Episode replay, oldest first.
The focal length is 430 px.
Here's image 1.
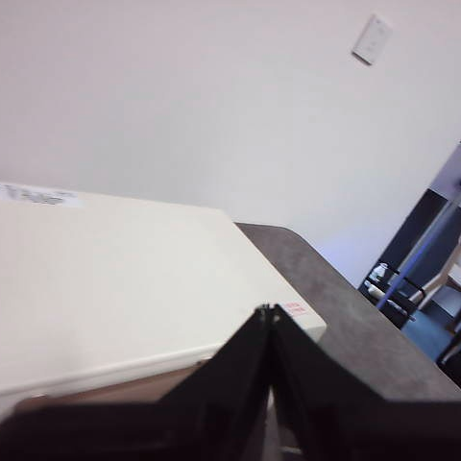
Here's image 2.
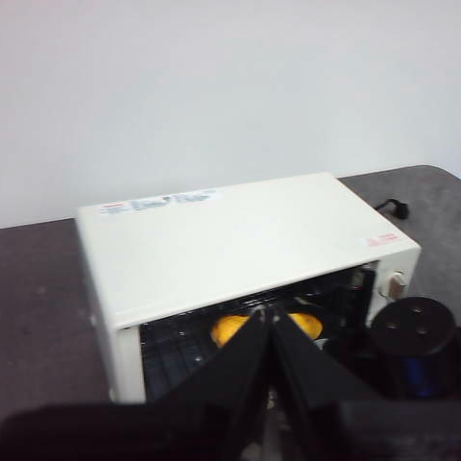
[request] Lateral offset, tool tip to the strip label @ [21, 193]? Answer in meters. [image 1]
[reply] left 0.198
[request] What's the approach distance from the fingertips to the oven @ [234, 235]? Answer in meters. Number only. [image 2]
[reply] 0.345
